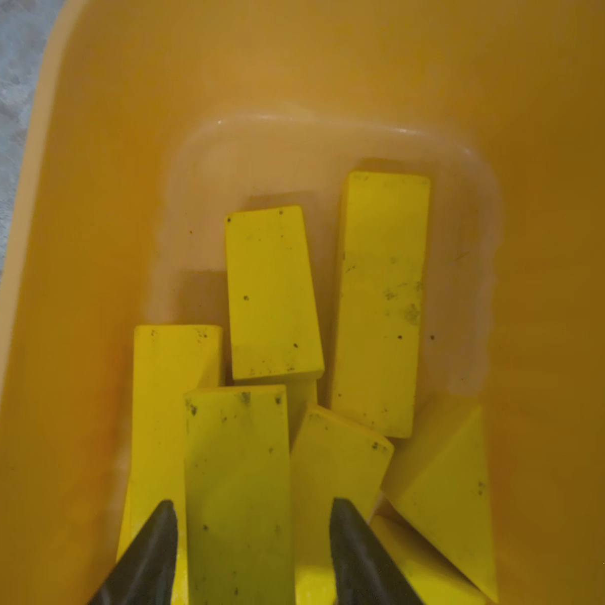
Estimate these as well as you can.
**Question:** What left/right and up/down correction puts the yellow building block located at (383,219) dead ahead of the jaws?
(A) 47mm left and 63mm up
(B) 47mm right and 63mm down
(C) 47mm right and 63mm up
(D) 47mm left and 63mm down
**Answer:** (C)

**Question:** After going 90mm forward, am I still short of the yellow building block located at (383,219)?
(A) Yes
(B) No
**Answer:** (B)

